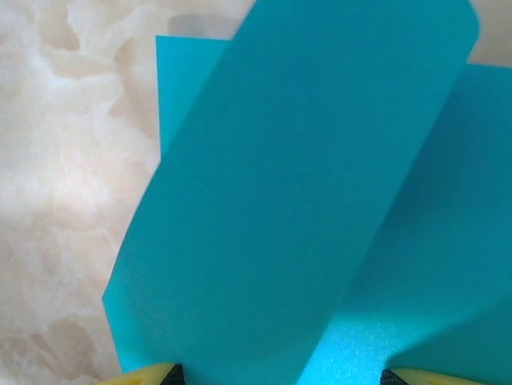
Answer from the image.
Q: In the end effector's frame, what displacement reaches the partly teal paper at (302, 132)?
[a] right by 0 inches, then down by 2 inches, then forward by 0 inches [b] right by 0 inches, then up by 2 inches, then forward by 0 inches
A: b
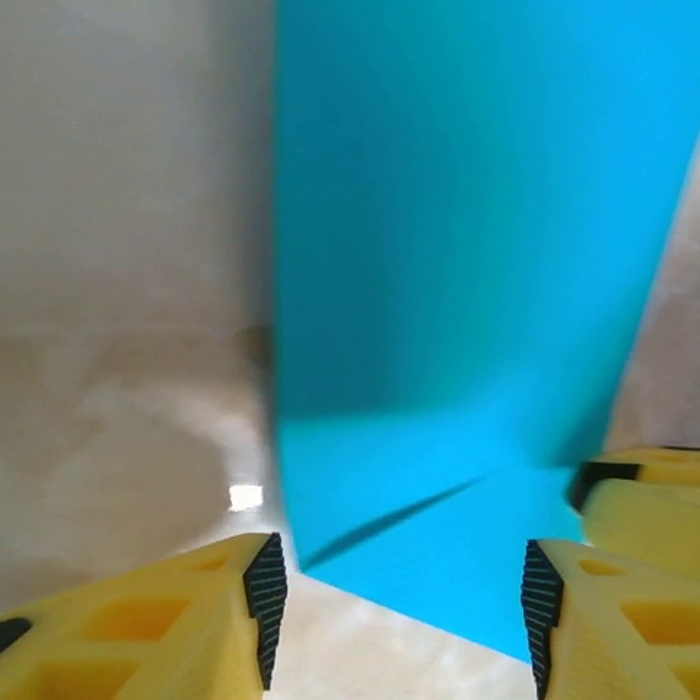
Q: In the end effector's frame, what displacement reaches the partly teal paper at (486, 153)?
[a] right by 1 inch, then down by 2 inches, then forward by 2 inches [b] right by 1 inch, then up by 2 inches, then forward by 2 inches
A: b
